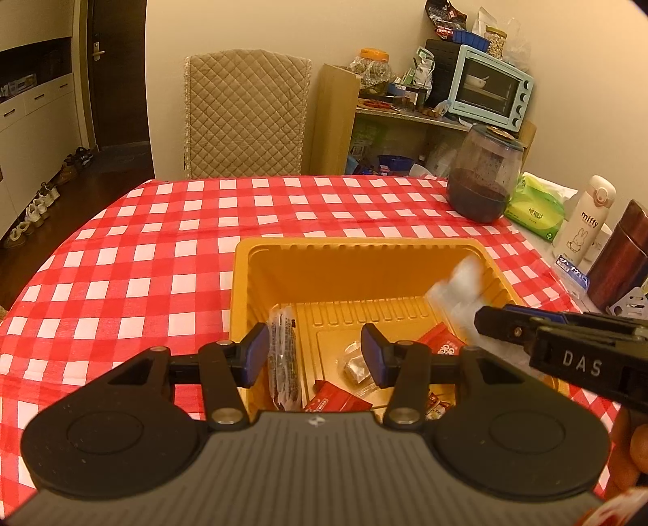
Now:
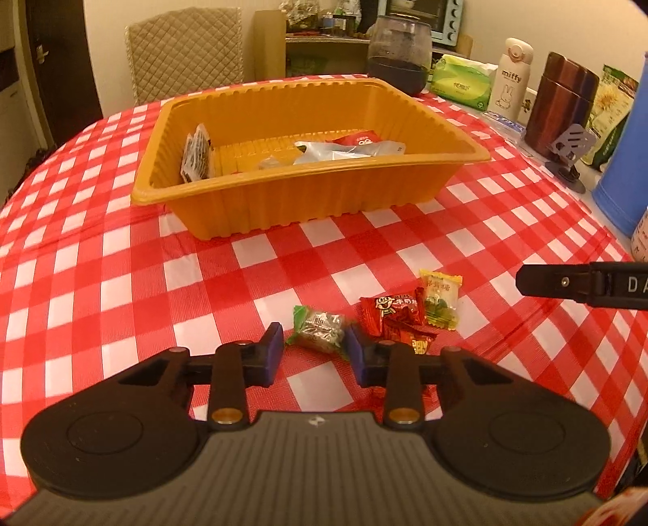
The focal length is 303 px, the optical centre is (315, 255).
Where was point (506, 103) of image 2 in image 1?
[577, 246]
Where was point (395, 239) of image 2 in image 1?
hidden
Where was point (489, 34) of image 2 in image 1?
[553, 126]
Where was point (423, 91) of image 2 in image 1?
[499, 217]
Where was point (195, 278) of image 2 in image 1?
hidden
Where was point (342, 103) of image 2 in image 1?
[435, 268]
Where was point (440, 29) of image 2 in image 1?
[507, 113]
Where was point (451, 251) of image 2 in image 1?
hidden
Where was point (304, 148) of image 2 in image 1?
hidden
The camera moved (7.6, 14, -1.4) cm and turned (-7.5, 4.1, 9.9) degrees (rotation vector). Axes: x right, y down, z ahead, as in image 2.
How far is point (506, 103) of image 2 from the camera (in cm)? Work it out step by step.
In image 1: (577, 246)
Lens distortion: too large to triangulate
Depth ≈ 43.9 cm
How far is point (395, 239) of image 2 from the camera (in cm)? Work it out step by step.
In image 1: hidden, so can't triangulate
Depth ≈ 23.3 cm
